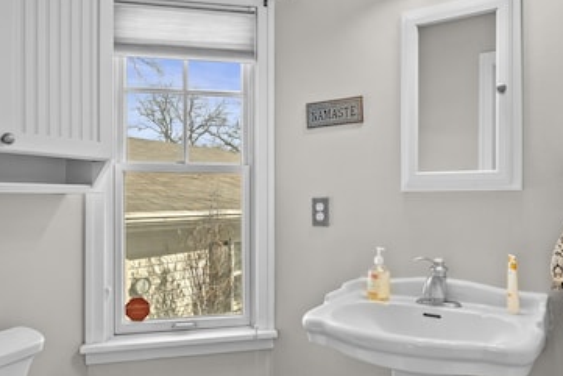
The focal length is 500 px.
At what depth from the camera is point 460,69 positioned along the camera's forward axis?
1.83 meters

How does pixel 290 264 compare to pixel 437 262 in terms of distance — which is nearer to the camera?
pixel 437 262

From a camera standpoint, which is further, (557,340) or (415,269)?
(415,269)

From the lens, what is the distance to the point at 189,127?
7.63 feet

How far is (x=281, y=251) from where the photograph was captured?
7.55ft

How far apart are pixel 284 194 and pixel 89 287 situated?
916 millimetres

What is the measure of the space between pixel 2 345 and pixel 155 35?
1.34 m

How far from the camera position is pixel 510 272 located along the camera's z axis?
162 cm

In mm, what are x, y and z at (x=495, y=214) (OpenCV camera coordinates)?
(760, 95, 1732)

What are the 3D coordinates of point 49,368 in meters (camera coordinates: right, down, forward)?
(-0.92, 0.72, 2.02)

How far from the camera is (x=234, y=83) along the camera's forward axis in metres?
2.37

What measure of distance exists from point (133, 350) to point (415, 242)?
4.13ft

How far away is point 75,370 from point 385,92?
171 centimetres

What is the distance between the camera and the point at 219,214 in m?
2.35

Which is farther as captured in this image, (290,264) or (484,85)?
(290,264)

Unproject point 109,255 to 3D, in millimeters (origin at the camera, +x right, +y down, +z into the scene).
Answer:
(-735, 291, 2195)

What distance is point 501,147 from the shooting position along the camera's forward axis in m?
1.70

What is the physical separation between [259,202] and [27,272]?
3.18 ft

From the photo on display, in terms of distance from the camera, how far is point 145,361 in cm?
218

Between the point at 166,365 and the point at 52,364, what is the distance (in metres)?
0.45

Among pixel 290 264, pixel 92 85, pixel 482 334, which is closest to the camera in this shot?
pixel 482 334

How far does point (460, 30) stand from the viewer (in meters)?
1.83

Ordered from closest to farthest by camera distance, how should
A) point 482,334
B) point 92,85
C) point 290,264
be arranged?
point 482,334, point 92,85, point 290,264
